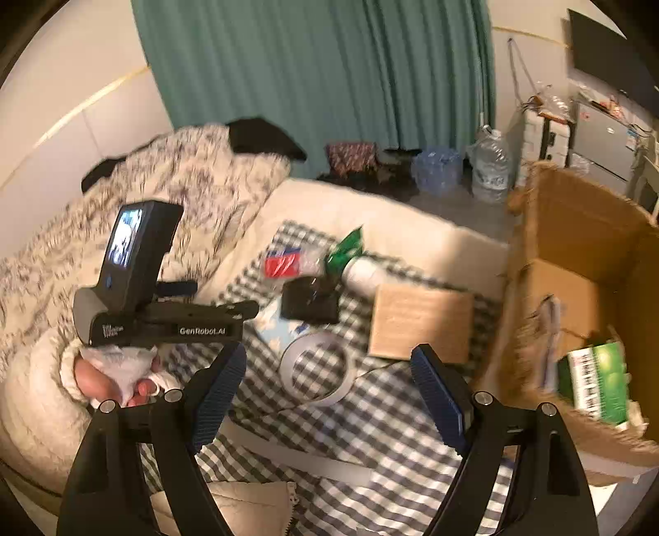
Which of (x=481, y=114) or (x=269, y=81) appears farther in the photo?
(x=481, y=114)

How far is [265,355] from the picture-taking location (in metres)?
0.303

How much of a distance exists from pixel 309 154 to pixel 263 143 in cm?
104.0

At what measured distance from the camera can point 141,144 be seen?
2.260 ft

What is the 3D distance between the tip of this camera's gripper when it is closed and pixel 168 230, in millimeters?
139

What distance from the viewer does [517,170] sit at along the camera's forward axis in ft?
3.471

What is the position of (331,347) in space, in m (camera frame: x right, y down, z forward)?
(0.003, 0.083, 0.290)

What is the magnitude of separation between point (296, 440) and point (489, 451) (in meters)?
0.232

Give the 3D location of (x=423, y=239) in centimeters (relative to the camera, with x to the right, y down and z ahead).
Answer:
(14.3, -5.6, 36.3)

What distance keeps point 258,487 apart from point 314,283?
252 mm

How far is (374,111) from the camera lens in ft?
5.506

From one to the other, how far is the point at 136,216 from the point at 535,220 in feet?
1.011

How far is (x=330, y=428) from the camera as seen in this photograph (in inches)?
8.98

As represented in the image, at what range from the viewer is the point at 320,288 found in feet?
1.002

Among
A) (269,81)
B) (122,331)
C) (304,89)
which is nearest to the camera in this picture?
(122,331)

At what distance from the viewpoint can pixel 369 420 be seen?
0.733 ft

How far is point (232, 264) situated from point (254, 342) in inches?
6.95

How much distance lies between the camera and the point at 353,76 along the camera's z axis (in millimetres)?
1391

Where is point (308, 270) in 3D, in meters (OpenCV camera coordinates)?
(-0.026, -0.008, 0.320)

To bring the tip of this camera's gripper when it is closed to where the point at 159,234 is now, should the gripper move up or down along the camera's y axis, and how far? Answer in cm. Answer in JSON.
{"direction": "up", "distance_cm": 6.6}

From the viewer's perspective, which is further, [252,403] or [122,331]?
[252,403]

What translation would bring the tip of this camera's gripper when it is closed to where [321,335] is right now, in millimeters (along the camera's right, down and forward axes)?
(-10, 34, 173)

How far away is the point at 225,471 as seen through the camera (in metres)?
0.208

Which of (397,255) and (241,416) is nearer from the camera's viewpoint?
(241,416)

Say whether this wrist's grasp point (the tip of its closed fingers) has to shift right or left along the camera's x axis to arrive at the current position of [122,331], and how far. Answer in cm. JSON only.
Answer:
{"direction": "left", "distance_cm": 13.9}

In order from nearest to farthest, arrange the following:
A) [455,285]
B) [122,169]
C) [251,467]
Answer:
[251,467] → [455,285] → [122,169]

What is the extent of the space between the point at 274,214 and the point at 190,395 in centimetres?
46.5
